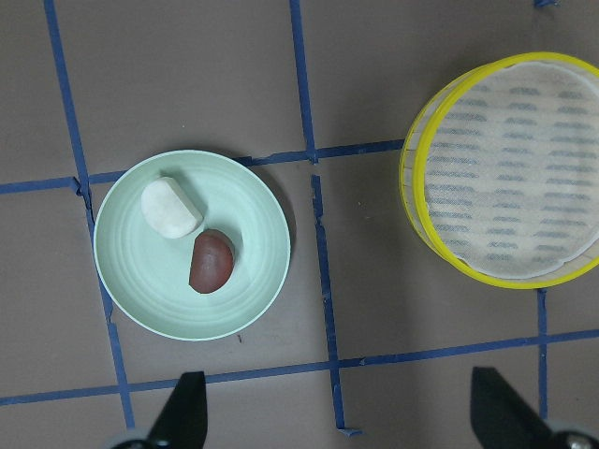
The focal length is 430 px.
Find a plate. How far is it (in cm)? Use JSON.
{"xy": [142, 266], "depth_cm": 46.7}
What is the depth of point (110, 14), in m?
0.43
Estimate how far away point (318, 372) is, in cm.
49.9
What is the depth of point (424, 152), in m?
0.40
